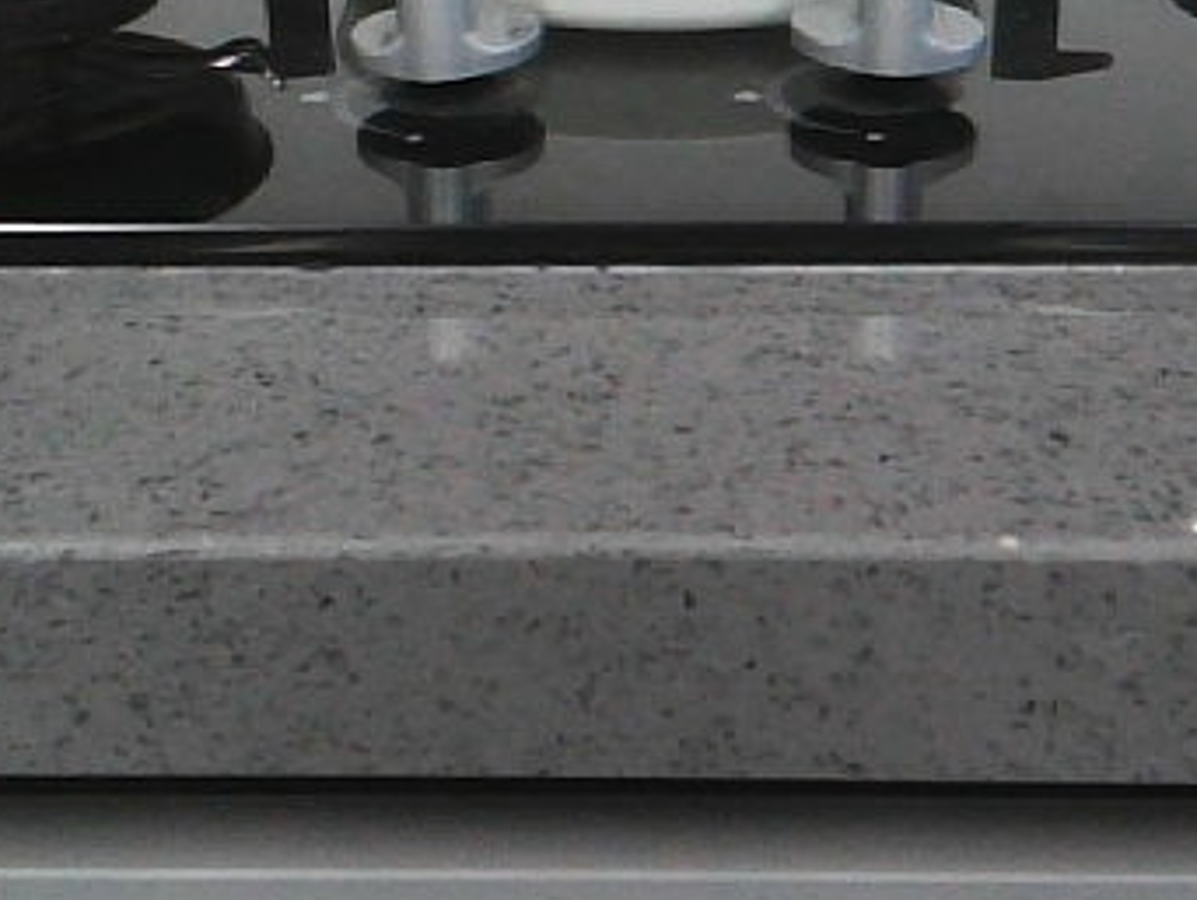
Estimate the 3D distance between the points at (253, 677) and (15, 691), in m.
0.03
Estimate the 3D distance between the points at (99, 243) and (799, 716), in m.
0.15
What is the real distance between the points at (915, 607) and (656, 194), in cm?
63.5
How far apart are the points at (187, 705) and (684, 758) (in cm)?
7.1
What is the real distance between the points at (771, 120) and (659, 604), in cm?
19.2
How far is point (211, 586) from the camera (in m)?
0.23
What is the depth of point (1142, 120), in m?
0.83
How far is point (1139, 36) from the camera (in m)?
0.82
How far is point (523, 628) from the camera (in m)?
0.24
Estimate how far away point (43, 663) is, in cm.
24.1
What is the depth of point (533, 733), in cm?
24.4
